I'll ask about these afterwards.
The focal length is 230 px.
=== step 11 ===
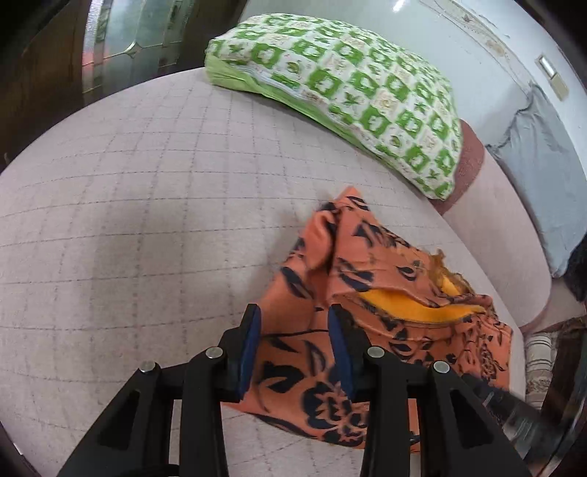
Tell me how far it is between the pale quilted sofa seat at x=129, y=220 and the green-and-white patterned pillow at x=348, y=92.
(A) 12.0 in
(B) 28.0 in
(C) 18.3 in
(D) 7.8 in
(A) 12.0 in

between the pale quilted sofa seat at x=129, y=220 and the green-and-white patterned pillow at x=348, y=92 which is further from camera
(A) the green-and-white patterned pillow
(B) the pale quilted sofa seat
(A) the green-and-white patterned pillow

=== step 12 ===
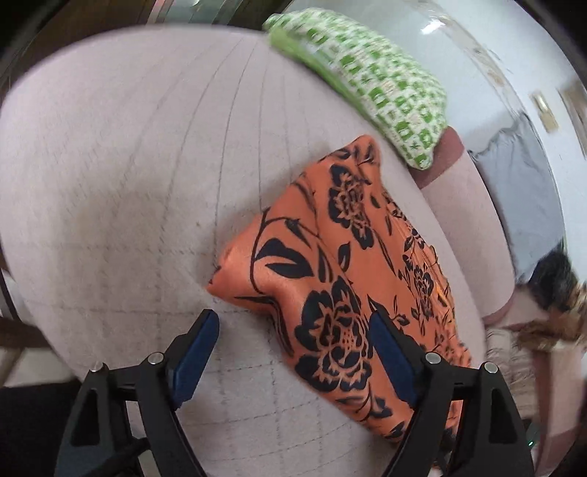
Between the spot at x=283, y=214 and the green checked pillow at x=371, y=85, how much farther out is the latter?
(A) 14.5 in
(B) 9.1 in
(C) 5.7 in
(B) 9.1 in

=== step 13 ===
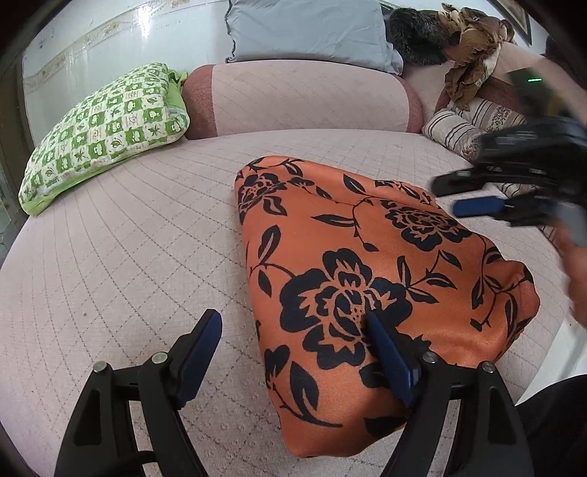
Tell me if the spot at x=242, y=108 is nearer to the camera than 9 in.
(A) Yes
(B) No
(B) No

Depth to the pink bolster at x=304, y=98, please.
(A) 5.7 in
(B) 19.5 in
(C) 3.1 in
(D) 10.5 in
(B) 19.5 in

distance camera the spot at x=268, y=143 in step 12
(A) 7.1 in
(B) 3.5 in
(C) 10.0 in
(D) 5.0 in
(A) 7.1 in

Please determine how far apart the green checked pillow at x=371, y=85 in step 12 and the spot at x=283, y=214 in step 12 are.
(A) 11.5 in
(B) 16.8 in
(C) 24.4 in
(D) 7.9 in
(B) 16.8 in

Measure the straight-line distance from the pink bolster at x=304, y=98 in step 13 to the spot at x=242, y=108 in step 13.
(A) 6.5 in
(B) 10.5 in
(A) 6.5 in

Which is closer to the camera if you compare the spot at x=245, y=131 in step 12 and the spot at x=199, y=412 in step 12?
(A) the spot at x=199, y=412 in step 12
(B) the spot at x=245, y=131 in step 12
(A) the spot at x=199, y=412 in step 12

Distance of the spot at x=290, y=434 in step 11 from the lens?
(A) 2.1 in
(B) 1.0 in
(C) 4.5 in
(C) 4.5 in

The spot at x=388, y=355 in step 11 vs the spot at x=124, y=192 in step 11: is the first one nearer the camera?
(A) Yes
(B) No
(A) Yes

